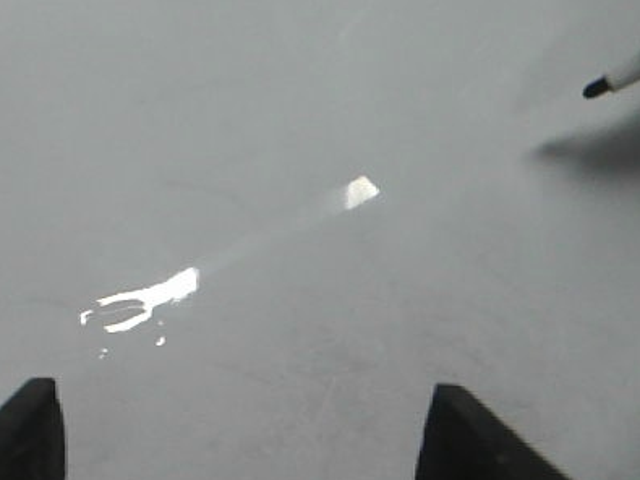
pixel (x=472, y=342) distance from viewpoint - 24.5 centimeters
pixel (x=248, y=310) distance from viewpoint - 21.0 centimeters
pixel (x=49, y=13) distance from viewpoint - 19.5 centimeters
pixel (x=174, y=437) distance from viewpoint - 19.8 centimeters
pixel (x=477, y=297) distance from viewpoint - 24.7 centimeters
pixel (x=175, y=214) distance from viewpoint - 20.3 centimeters
